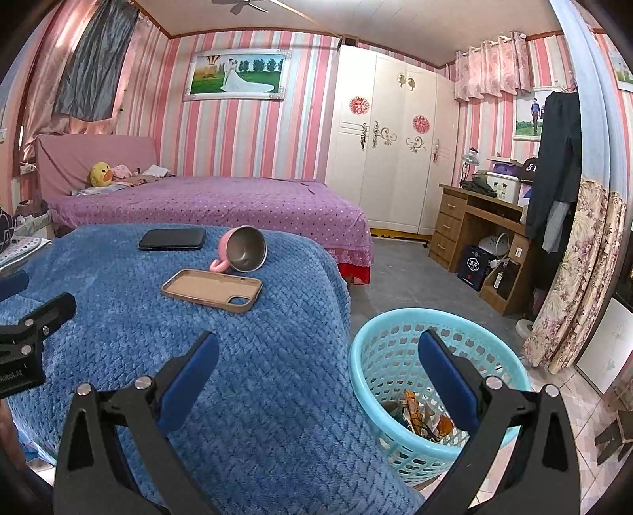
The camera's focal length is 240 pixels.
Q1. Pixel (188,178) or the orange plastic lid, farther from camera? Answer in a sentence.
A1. I can't find the orange plastic lid in this picture.

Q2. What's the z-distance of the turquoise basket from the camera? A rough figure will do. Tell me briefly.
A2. Somewhere near 0.3 m.

